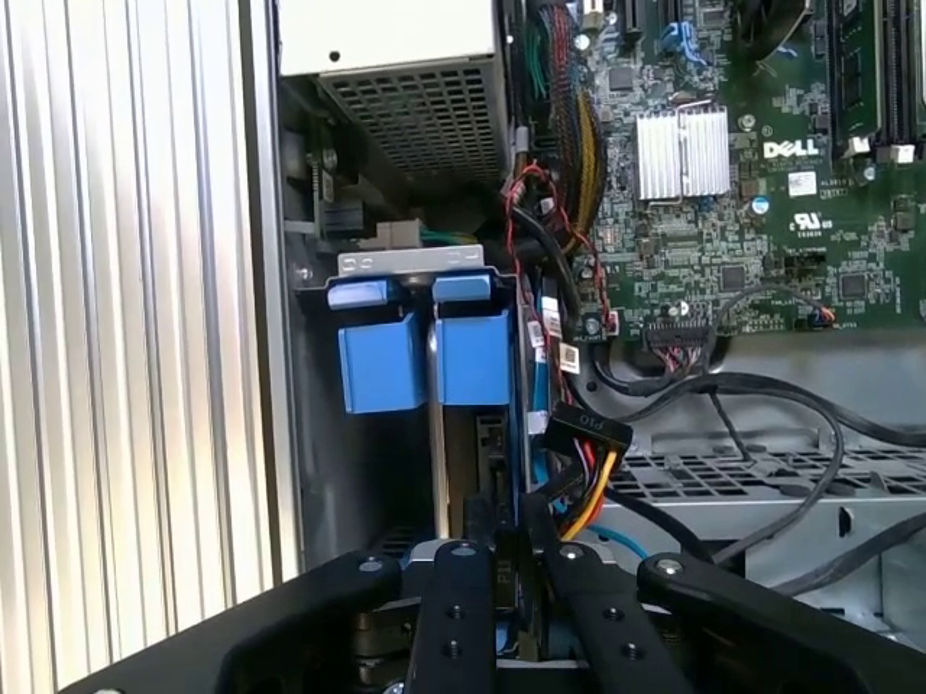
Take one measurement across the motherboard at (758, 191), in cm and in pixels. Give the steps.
Real size ≈ 13.7 cm
Endpoints: (752, 45), (765, 331)
Apparent size = √((765 − 752)² + (331 − 45)²) = 286 px
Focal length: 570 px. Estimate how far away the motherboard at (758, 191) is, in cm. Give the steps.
Distance = focal length × real size ÷ apparent size = 570 × 13.7 ÷ 286 = 27.3 cm
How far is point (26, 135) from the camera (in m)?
0.361
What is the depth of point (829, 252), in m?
0.286
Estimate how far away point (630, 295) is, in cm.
29.8
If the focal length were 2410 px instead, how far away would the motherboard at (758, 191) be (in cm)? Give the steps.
Distance = focal length × real size ÷ apparent size = 2410 × 13.7 ÷ 286 = 115.4 cm
